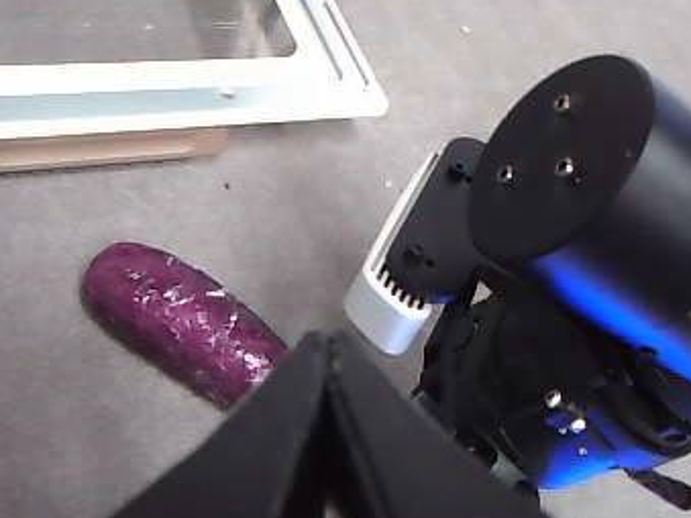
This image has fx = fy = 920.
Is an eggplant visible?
yes
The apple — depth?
can't see any apple
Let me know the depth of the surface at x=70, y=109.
around 15.9 inches
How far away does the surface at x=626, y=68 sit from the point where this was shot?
around 9.2 inches
